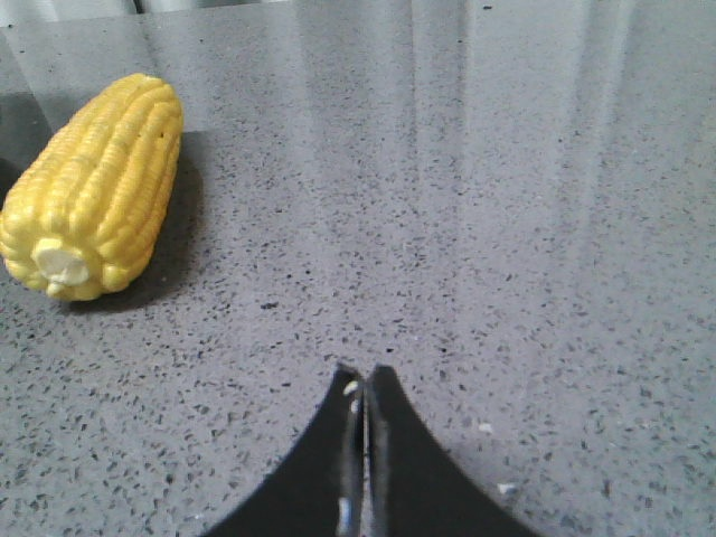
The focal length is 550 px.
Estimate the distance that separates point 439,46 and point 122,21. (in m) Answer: 0.345
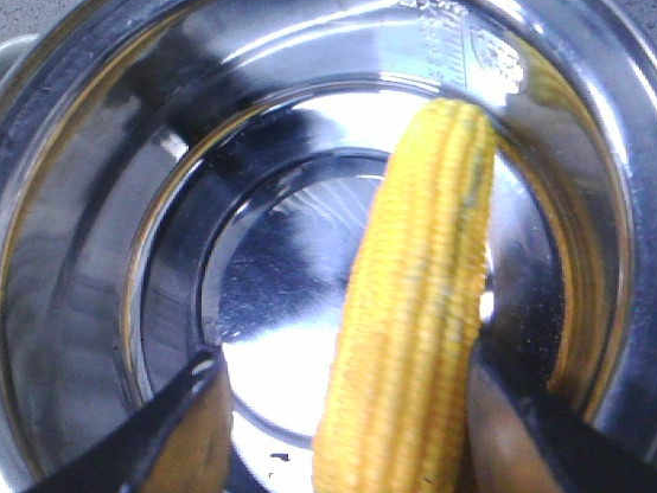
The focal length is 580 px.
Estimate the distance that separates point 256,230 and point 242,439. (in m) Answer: 0.094
